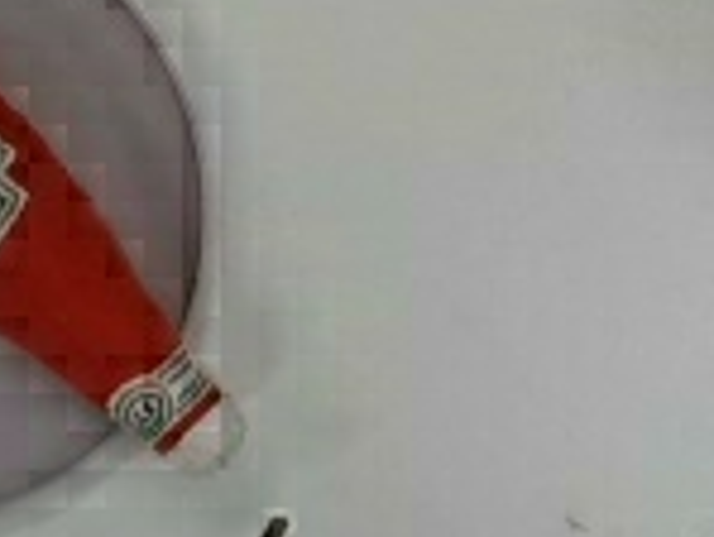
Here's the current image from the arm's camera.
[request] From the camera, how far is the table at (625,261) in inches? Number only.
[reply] 23.4
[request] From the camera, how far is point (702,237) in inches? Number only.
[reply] 23.5
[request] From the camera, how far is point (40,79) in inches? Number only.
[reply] 21.8
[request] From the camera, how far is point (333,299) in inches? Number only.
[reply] 22.7
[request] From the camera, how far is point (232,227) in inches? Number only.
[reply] 22.4
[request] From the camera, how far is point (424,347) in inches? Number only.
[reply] 23.0
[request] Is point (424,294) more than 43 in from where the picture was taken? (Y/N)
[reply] N
